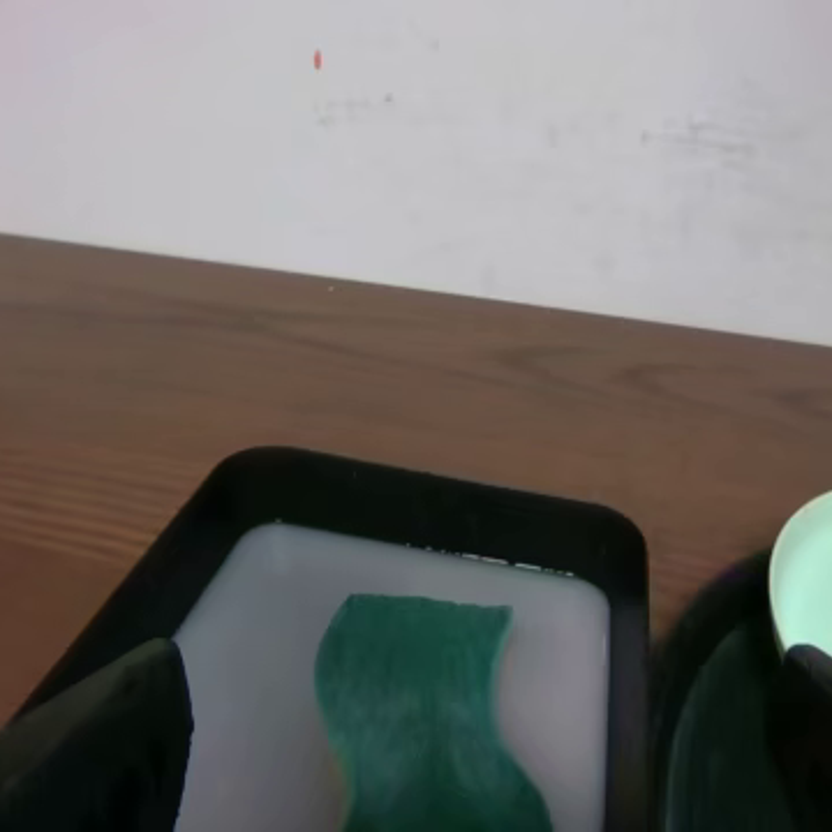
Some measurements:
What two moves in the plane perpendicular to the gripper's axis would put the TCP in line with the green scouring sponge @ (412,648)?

left by 2.4cm, down by 11.7cm

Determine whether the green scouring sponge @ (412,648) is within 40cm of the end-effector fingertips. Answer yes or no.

yes

